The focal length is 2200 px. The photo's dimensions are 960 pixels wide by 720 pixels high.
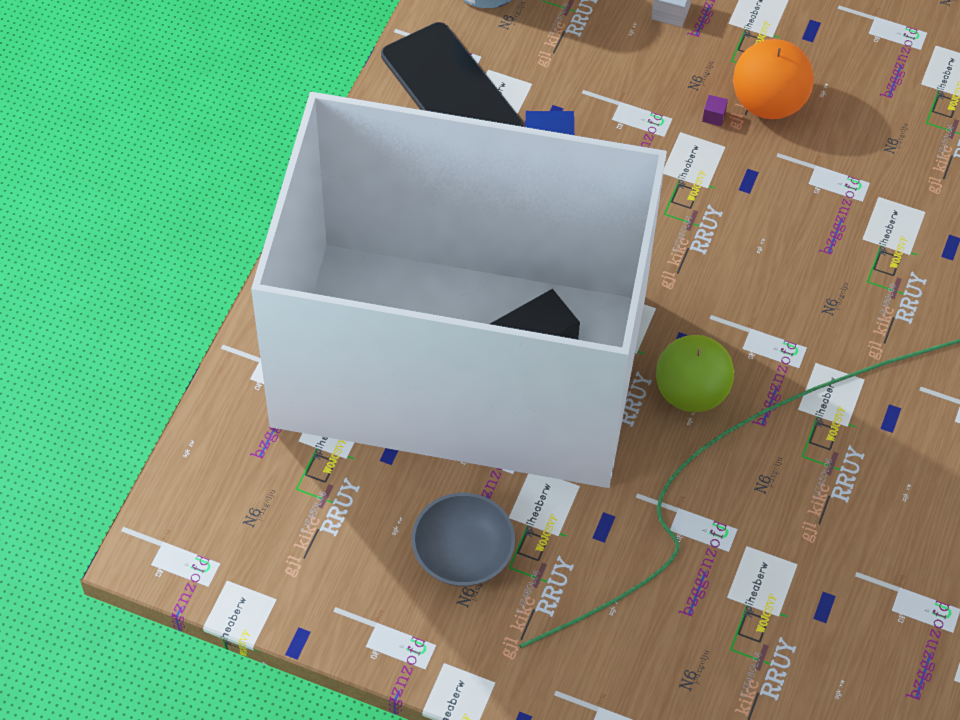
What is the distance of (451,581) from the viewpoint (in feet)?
5.962

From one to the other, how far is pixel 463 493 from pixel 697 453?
210mm

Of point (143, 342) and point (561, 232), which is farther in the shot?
point (143, 342)

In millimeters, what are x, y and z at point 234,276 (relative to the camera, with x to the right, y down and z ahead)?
(-315, -107, 2824)

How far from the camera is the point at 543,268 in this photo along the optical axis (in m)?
1.978

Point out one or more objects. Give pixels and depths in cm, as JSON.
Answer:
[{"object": "cube", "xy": [715, 110], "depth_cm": 208.2}]

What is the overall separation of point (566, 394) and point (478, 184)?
224 millimetres

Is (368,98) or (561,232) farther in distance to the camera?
(368,98)

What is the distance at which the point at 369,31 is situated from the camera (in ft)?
9.963

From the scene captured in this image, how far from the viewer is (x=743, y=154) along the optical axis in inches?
81.87

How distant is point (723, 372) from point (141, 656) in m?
0.950

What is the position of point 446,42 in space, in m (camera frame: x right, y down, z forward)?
(-0.032, -0.308, 2.134)

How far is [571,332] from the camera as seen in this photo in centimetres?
194.2

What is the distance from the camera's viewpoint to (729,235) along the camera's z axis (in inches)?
79.96

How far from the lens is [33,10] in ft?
9.996

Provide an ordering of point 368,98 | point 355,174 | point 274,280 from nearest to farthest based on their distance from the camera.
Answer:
point 274,280, point 355,174, point 368,98

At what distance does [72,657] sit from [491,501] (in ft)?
2.856

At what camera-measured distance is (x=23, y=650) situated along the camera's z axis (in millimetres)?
2550
